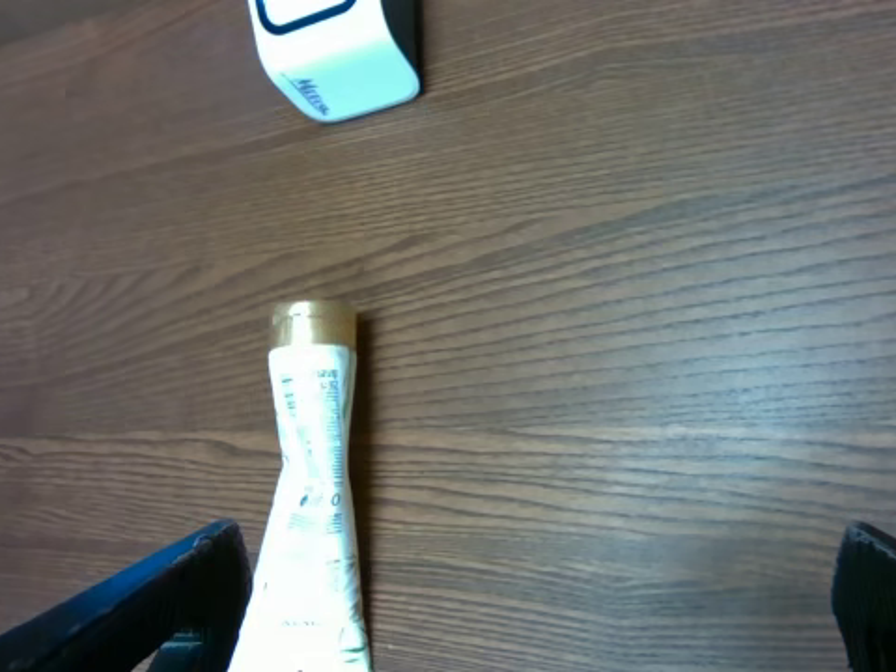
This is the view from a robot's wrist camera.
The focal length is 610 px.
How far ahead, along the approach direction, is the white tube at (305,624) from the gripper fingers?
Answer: 0.147 metres
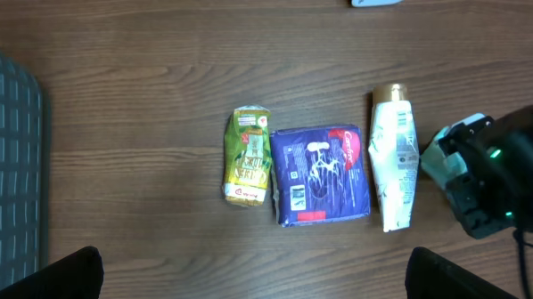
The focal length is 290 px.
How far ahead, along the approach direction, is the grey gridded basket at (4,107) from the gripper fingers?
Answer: 0.233 metres
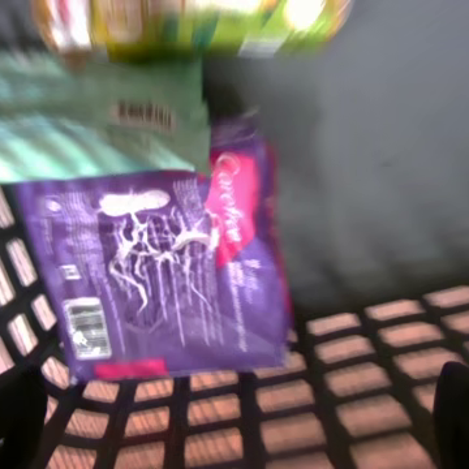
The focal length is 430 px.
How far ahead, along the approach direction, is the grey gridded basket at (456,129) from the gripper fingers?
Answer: 0.172 metres
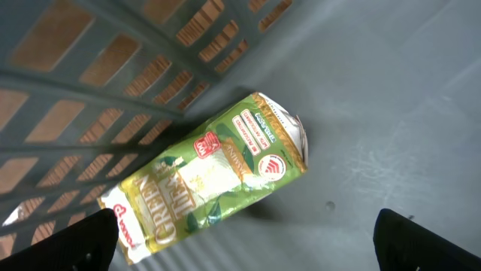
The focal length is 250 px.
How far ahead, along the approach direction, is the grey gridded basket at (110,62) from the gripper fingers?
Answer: 0.029 metres
